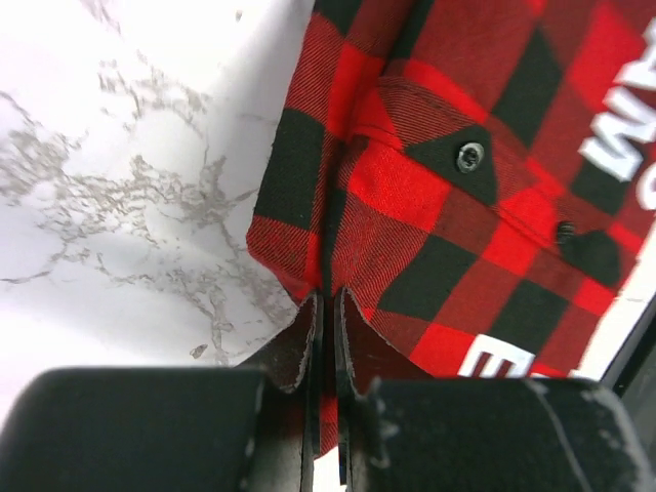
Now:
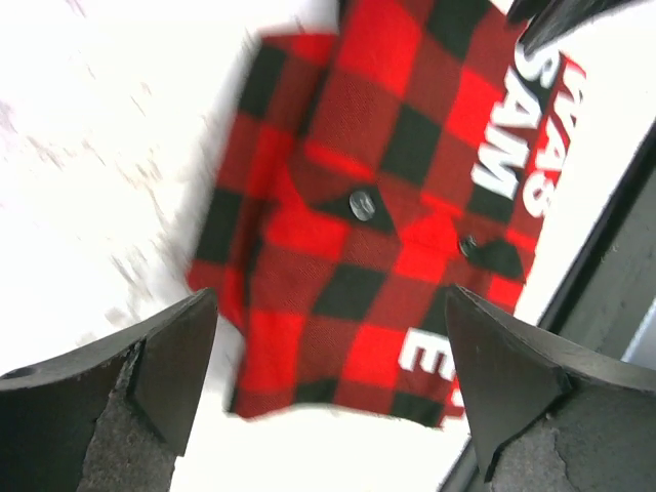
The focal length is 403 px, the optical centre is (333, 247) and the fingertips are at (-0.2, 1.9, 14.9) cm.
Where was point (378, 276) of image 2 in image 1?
[464, 257]
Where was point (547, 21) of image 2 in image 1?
out of view
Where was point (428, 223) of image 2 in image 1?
[529, 198]
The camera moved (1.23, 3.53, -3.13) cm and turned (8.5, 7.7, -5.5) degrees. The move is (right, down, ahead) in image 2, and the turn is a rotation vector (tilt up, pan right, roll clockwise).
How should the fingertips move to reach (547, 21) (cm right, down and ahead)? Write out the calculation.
Same point in image 1: out of view, so can't triangulate
Depth by eye: about 17.3 cm
Right of the camera: about 9.3 cm
Down from the camera: about -9.9 cm
From the fingertips = (right, down, depth) - fingertips = (9.3, -9.9, 17.3) - (-0.2, 1.9, 14.9) = (9.5, -11.8, 2.4) cm
Between the fingers? no
